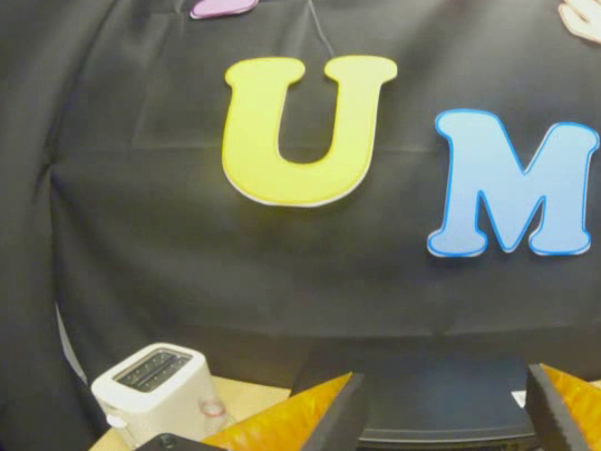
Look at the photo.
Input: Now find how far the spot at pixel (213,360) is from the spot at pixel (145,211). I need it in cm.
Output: ~39.9 centimetres
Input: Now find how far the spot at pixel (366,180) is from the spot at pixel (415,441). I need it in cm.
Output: ~50.3 centimetres
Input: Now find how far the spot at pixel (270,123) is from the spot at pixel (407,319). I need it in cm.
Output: ~51.2 centimetres
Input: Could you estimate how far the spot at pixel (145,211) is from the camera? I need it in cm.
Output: Close to 76.2 centimetres.
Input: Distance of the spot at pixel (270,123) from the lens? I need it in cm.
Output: Maybe 68.1 centimetres.
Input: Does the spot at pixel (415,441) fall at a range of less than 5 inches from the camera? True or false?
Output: false
